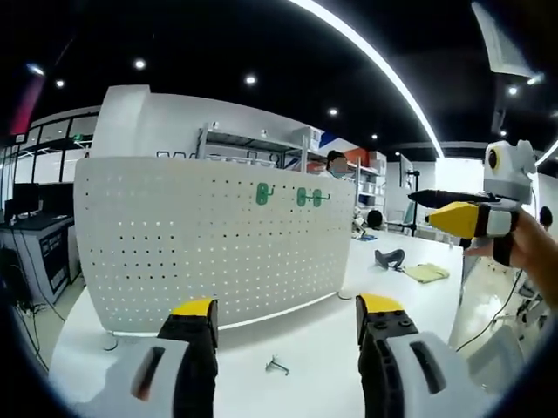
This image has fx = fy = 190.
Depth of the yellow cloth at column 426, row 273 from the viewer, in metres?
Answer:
I'd estimate 0.648 m.
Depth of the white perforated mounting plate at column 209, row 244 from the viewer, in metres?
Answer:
I'd estimate 0.328 m.
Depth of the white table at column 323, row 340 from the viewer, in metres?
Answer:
I'd estimate 0.344 m.
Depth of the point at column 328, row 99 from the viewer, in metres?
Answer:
I'd estimate 2.863 m.
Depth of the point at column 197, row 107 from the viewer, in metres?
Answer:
I'd estimate 2.281 m.
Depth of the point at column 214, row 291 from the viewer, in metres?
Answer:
I'd estimate 0.341 m.
